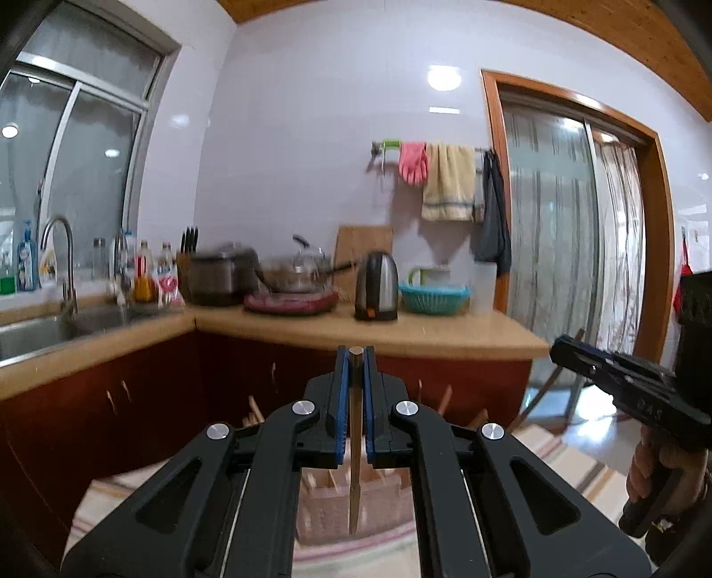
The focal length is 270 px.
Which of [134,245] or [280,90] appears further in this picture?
[280,90]

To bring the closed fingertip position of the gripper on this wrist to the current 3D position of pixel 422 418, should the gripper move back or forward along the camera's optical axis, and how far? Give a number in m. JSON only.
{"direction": "back", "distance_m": 0.062}

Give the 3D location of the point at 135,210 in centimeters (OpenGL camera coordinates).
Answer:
(-113.0, 39.1, -101.6)

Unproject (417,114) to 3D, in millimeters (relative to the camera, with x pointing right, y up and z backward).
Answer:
(300, 865, -1154)

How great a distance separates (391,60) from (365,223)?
38.93 inches

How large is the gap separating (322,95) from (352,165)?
1.599 feet

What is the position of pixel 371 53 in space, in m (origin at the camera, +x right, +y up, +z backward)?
(0.082, 1.345, -1.151)

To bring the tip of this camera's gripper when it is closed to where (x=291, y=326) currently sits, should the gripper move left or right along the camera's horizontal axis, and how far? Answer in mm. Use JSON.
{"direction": "left", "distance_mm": 195}

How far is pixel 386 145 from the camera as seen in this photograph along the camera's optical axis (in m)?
1.129

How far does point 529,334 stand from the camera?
0.743m

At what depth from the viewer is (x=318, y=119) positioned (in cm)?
124.8

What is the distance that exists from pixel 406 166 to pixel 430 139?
0.270 m

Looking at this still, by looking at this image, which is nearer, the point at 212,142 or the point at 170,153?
the point at 170,153

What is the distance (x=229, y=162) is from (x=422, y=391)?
1.535m

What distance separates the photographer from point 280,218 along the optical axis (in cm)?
133.6

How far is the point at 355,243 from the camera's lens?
124.4cm

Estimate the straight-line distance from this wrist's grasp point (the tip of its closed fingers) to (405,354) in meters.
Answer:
0.596

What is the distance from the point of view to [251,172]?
1.347m

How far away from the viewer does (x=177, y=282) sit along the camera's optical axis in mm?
997

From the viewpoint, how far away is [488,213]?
105.0cm

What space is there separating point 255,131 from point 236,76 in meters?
0.575

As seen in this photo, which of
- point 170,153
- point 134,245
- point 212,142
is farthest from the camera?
point 212,142

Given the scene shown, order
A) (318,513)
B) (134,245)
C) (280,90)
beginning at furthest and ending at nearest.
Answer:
1. (280,90)
2. (134,245)
3. (318,513)

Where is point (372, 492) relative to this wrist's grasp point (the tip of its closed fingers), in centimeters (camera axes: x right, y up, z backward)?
(1.9, -21.1, -13.0)

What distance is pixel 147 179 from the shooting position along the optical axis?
1.032 m

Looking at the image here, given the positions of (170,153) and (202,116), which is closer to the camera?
(170,153)

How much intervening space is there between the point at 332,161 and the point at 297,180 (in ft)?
0.662
